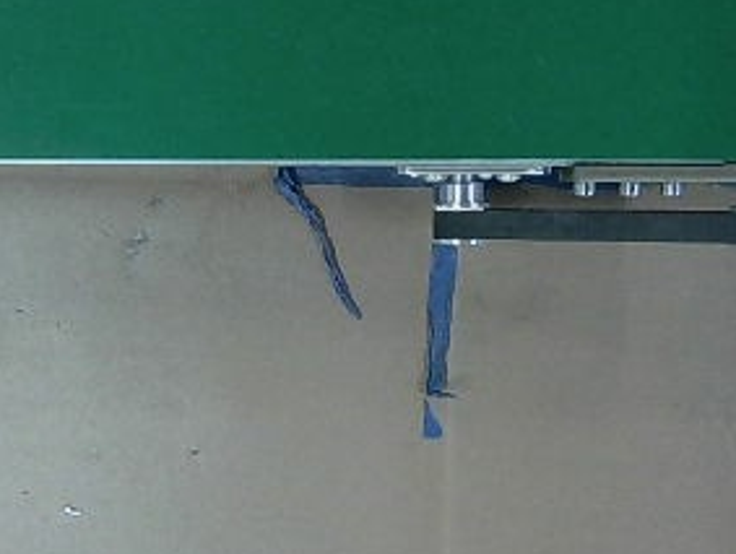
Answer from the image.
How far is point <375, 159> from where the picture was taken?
About 39.5cm.

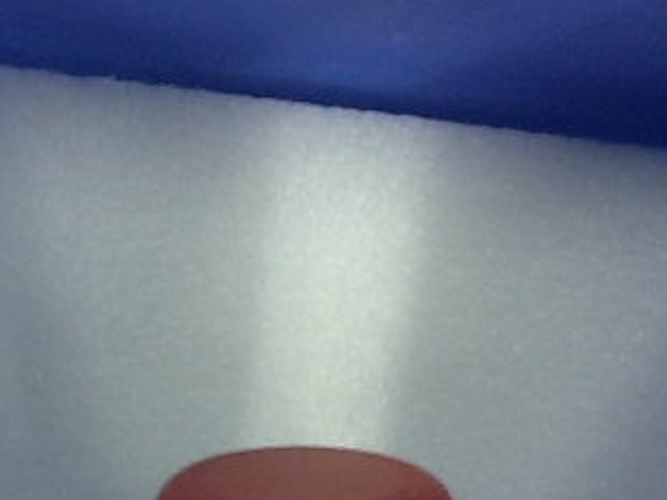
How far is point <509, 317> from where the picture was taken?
About 17.3cm.

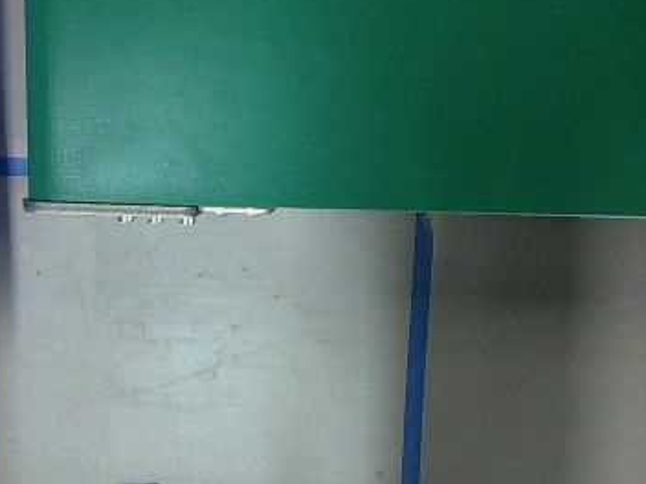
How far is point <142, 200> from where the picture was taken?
About 39.3cm.

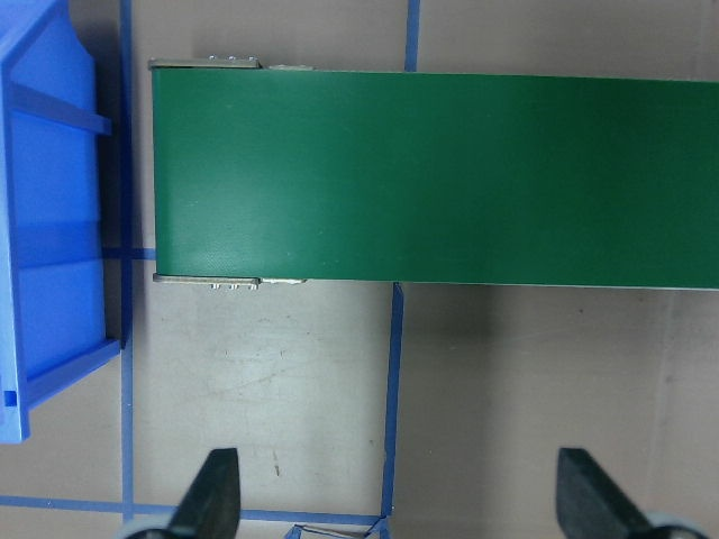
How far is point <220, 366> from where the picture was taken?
About 46.8cm.

